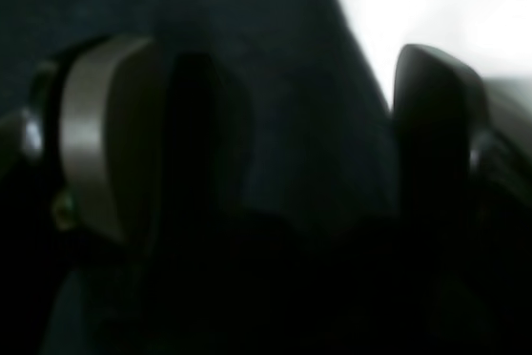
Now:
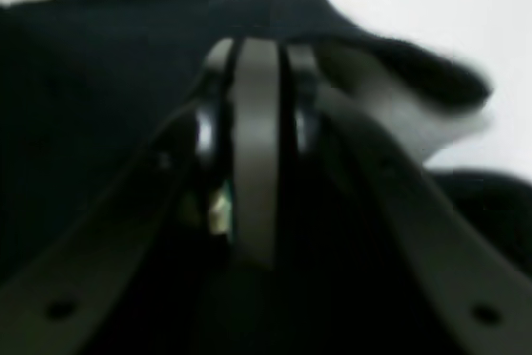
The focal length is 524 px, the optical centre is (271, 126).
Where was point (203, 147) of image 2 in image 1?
on the gripper
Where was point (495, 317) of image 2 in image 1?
on the gripper
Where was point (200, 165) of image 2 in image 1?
on the gripper
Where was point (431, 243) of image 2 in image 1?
on the gripper
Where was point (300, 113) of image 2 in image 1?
on the gripper
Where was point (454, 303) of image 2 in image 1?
on the gripper
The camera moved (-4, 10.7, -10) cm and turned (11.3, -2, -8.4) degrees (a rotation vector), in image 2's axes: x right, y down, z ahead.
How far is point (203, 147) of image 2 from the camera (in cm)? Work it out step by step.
In image 1: it moves with the camera, so can't triangulate
Depth by eye ≈ 9.2 cm
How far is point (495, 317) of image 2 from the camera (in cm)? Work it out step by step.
In image 1: it moves with the camera, so can't triangulate
Depth by eye ≈ 5.7 cm
